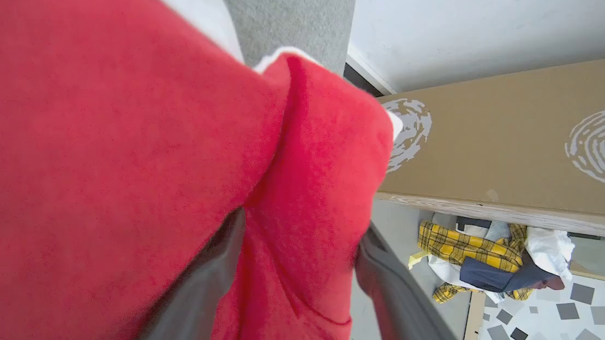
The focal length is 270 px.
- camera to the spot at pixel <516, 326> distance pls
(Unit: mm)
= 1171
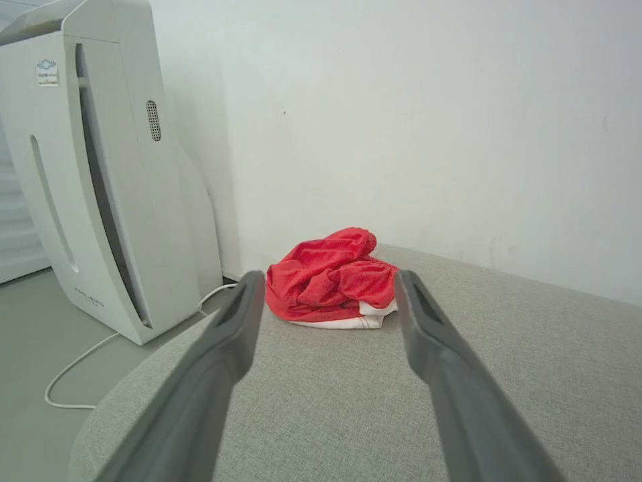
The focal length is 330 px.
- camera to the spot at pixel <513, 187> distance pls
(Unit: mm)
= 605
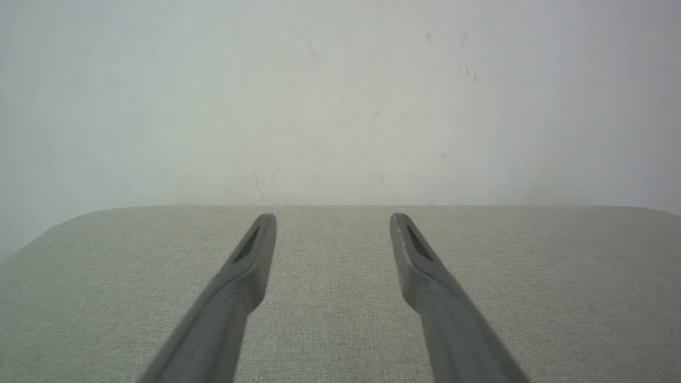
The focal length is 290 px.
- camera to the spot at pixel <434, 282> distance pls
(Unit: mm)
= 75
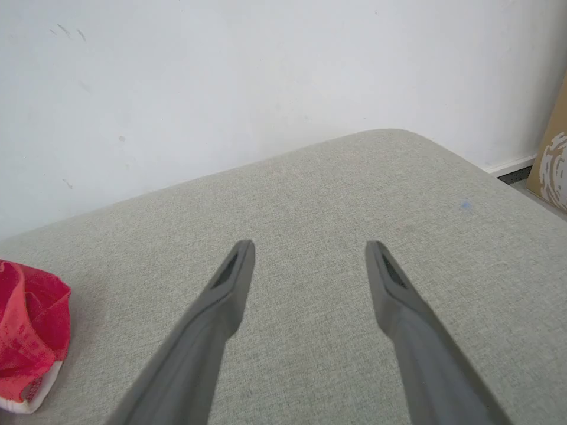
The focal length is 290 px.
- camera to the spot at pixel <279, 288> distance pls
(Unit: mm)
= 218
